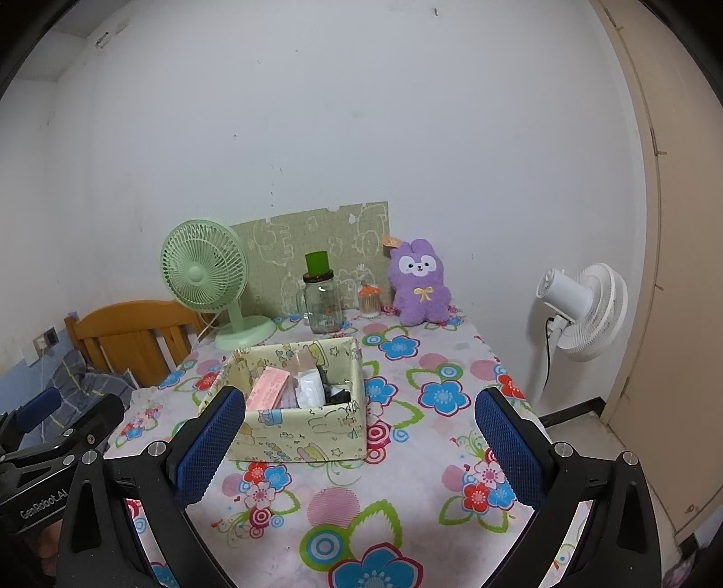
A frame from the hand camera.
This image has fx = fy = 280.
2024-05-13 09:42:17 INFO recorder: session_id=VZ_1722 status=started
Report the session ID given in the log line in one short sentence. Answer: The session ID is VZ_1722.
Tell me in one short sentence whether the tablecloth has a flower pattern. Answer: Yes, the tablecloth has a flower pattern.
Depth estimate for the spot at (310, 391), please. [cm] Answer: 34.6
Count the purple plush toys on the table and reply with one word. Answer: One
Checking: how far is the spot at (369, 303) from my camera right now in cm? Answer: 68.7
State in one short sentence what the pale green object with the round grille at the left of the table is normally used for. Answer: It is a fan, normally used to blow air and keep people cool.
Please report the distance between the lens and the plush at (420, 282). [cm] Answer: 62.3
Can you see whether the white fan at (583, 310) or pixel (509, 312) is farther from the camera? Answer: pixel (509, 312)
